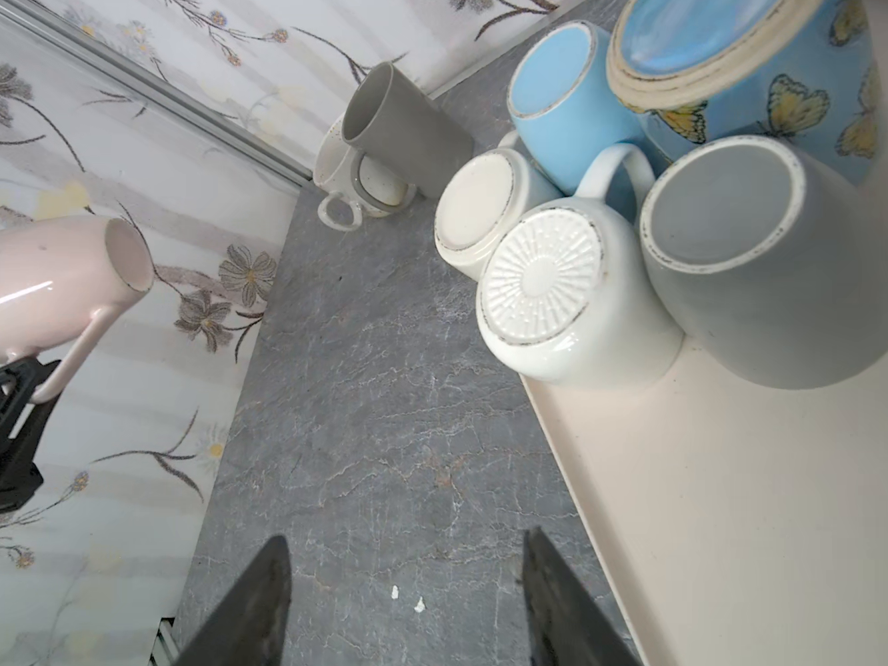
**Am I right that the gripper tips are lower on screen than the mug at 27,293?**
yes

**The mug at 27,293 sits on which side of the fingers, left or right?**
left

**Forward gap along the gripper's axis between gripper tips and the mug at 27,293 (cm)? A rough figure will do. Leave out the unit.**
19

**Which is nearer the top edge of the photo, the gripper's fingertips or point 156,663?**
the gripper's fingertips

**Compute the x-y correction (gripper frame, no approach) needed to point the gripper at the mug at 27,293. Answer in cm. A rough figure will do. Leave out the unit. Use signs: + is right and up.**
(-23, -3)

